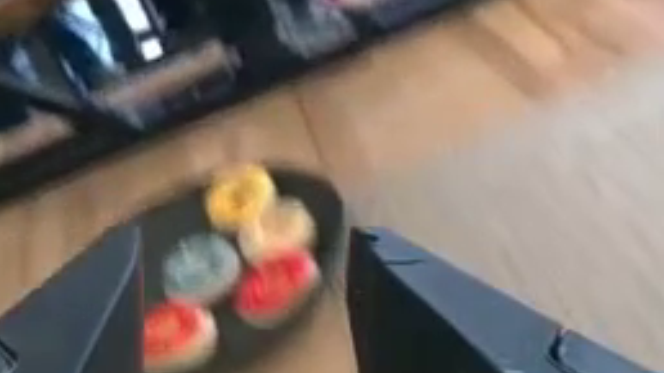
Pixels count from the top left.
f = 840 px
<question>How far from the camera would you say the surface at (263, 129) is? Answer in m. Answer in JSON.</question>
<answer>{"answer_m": 0.692}</answer>
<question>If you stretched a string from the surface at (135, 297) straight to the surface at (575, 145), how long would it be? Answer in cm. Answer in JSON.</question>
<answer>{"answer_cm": 47.0}</answer>
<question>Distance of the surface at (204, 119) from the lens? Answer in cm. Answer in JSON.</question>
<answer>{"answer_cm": 74.6}</answer>
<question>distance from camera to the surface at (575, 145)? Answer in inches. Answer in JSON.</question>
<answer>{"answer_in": 20.8}</answer>
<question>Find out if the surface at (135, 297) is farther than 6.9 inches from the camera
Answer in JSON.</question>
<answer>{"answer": false}</answer>
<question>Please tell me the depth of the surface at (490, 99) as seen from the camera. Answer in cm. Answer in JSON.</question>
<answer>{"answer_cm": 60.4}</answer>
